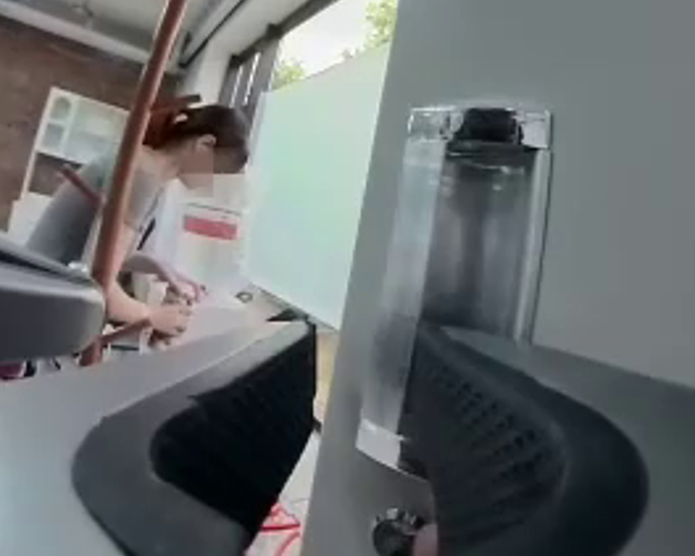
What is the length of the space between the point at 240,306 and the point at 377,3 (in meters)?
1.597

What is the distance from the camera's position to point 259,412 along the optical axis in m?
0.090

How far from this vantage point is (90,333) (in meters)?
0.147

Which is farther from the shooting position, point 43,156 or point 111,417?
point 43,156

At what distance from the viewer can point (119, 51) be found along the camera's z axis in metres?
3.480

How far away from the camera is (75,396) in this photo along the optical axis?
0.066m

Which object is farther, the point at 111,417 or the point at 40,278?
the point at 40,278

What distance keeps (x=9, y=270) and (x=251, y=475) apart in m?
0.105

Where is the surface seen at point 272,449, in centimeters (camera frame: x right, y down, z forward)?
(-1.7, 4.1, 9.8)

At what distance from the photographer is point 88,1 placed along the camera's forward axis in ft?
9.552

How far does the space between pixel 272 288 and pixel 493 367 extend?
7.558 feet

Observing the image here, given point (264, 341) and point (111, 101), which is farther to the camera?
point (111, 101)

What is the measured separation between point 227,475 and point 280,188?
234.8 centimetres

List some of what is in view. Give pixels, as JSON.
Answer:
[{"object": "clear label pocket", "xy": [467, 214]}]

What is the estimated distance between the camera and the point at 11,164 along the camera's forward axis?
3.374 metres

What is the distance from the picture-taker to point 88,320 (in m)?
0.143

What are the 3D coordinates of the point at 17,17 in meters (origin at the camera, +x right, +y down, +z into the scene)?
(-3.638, -2.396, 2.895)

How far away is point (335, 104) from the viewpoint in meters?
1.906
